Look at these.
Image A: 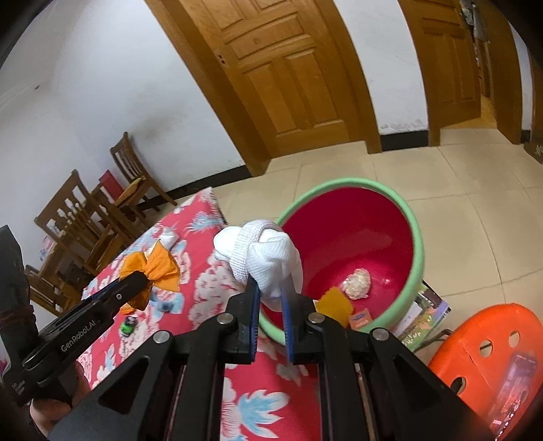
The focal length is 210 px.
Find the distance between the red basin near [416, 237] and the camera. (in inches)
7.4 inches.
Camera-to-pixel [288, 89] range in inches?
47.7 inches.
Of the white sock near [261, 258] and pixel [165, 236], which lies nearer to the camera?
The white sock near [261, 258].
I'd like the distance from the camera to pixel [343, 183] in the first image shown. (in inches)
11.9 inches.
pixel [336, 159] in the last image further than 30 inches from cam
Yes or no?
Yes.
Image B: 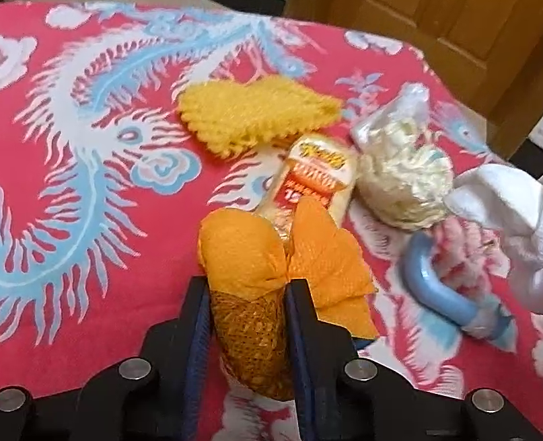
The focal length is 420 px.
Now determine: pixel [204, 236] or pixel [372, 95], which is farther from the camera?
Pixel [372, 95].
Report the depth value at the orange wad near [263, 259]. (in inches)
4.7 inches.
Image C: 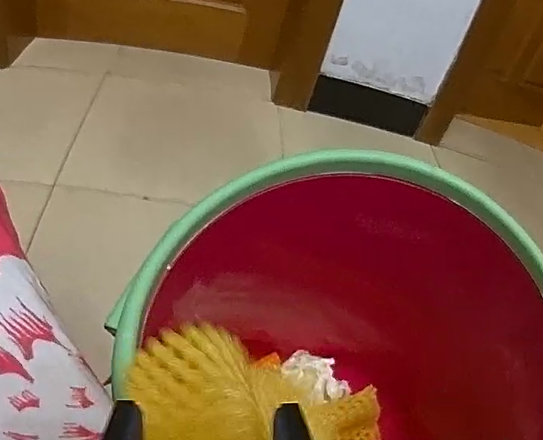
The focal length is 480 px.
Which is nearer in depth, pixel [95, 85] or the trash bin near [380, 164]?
The trash bin near [380, 164].
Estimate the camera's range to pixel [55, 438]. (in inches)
4.8 inches.
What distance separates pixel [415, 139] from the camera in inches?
57.1 inches.
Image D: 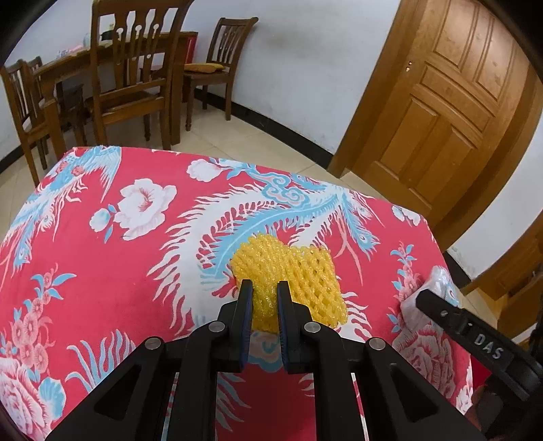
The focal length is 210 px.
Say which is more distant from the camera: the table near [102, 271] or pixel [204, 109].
Pixel [204, 109].
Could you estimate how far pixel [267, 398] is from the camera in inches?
3.9 inches.
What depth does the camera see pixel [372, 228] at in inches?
8.8 inches.
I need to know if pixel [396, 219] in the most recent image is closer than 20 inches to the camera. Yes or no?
Yes.
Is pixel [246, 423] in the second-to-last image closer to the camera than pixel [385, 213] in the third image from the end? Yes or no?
Yes.
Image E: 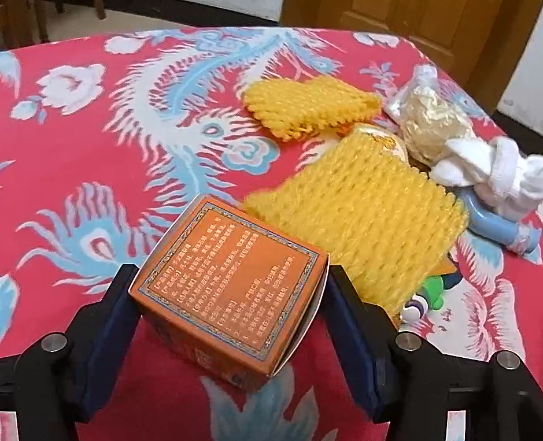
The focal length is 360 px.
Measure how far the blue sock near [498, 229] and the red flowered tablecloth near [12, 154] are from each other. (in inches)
12.5 inches.
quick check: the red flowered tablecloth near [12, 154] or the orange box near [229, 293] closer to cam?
The orange box.
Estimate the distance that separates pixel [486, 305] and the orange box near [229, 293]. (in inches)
6.3 inches.
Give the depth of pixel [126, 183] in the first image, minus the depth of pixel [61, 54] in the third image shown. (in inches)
24.8 inches.
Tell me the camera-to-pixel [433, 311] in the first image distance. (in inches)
12.4 inches.
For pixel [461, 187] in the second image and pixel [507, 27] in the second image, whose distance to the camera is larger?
Pixel [507, 27] in the second image.
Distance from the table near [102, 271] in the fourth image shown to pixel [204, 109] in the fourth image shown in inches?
76.6 inches.
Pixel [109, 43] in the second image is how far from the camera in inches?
10.5 inches.
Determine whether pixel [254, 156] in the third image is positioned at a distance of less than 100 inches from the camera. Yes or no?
Yes.
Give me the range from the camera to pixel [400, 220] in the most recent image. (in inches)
5.6 inches.
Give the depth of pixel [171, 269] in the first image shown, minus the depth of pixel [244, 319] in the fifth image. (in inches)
2.9 inches.
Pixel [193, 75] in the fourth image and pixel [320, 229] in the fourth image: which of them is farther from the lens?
Pixel [193, 75] in the fourth image.
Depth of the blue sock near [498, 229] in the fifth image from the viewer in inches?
7.7 inches.
